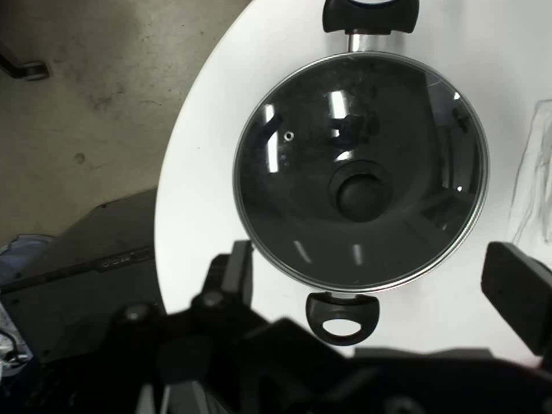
> Depth to point <461, 235>, please.
Approximately 40.9cm
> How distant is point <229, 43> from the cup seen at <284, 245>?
I can't find the cup in this picture.
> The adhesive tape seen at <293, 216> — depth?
I don't see the adhesive tape anywhere in the frame.
> I need to know if the lid seen at <304, 218> is closer than 94cm to the camera. (yes/no)
Yes
> What distance separates point <61, 273> from the camera?
Approximately 93.9cm
